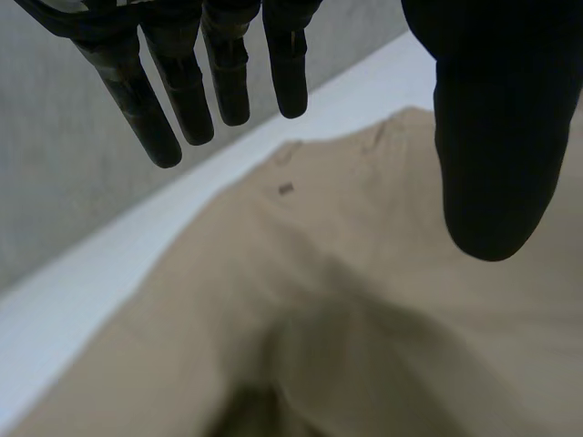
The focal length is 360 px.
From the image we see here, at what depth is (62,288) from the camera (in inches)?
22.62

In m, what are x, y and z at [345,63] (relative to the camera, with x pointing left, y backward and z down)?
(-0.125, -0.837, -0.372)

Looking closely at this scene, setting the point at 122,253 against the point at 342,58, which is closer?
the point at 122,253

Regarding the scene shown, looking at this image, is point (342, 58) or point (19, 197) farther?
point (342, 58)

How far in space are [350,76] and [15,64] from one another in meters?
0.620

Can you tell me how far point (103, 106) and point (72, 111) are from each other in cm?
5.0

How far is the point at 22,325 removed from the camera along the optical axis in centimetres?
54.2

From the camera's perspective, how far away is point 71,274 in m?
0.597

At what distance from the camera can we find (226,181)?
2.065ft

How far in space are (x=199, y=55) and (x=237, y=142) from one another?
18.1 cm

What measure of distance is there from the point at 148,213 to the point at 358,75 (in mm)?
526

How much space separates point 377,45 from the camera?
2.833 ft

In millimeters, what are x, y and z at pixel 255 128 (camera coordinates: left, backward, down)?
(80, -776, -201)

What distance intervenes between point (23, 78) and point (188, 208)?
339mm

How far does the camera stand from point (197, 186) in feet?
2.177

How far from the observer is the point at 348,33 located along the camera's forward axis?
0.820 metres

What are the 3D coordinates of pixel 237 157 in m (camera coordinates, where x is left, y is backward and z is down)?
(0.107, -0.698, -0.126)

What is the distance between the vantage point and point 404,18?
34.48 inches

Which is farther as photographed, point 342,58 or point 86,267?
point 342,58

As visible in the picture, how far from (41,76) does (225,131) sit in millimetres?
326

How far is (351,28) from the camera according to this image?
0.821 m
